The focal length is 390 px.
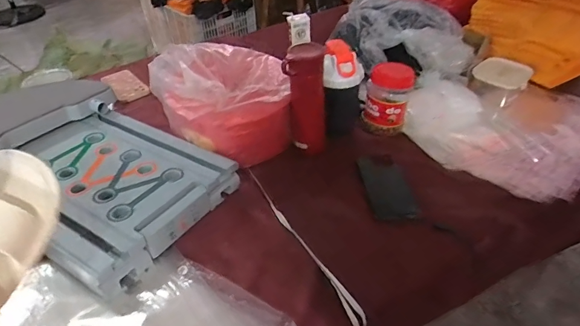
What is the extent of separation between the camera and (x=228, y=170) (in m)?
0.725

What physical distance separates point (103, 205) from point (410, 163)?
596mm

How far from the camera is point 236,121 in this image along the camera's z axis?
84.9 cm

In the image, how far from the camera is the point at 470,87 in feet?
3.406

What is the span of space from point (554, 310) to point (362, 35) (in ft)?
3.621

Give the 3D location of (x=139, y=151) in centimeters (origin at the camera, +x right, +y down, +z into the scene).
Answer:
(-29.7, -2.2, 77.1)

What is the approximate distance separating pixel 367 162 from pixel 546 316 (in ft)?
3.111

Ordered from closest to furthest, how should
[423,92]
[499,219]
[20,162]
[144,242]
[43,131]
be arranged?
[20,162], [144,242], [499,219], [43,131], [423,92]

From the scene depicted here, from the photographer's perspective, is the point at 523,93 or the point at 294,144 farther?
the point at 523,93

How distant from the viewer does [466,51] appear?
39.18 inches

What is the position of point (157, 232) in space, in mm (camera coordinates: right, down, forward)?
(-209, 110, 615)

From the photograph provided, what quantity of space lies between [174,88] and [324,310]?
0.488m

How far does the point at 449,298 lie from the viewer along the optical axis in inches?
29.53

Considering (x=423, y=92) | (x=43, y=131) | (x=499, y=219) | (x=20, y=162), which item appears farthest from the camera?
(x=423, y=92)

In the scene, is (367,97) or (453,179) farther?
(367,97)

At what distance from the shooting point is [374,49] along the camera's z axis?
1066 millimetres

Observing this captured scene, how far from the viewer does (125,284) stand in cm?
59.7

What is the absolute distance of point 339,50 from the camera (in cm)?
77.2

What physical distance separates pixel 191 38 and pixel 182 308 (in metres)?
2.495

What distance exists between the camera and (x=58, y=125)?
82.2cm

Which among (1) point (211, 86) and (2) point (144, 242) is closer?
(2) point (144, 242)

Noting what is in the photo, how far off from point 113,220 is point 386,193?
1.741 ft

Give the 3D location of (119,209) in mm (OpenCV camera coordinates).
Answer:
(-277, 76, 633)
